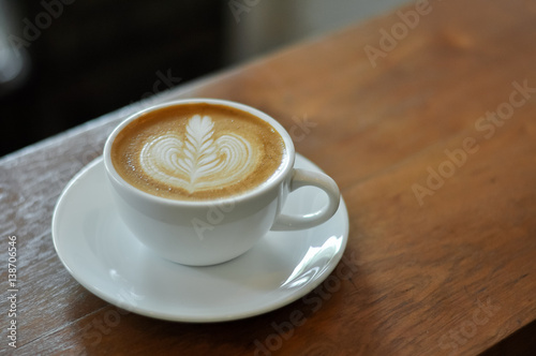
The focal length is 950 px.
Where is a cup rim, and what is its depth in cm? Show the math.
Pixel: (214, 201)
Endpoints: (103, 156), (294, 153)
Span in the image = √((294 − 103)² + (156 − 153)²) = 191 px
Physical span ≈ 9.8 cm
Depth = focal length × physical span / span in the image = 950 × 9.8 / 191 = 48.7 cm
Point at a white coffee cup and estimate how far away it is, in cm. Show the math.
Pixel: (218, 214)
Endpoints: (119, 214), (338, 197)
Span in the image = √((338 − 119)² + (214 − 197)²) = 220 px
Physical span ≈ 11.2 cm
Depth = focal length × physical span / span in the image = 950 × 11.2 / 220 = 48.4 cm
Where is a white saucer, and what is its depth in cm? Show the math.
Pixel: (181, 283)
Endpoints: (55, 247), (333, 268)
Span in the image = √((333 − 55)² + (268 − 247)²) = 279 px
Physical span ≈ 14.7 cm
Depth = focal length × physical span / span in the image = 950 × 14.7 / 279 = 50.1 cm
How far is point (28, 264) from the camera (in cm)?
51.9
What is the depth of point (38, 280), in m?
0.51
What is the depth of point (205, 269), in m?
0.50
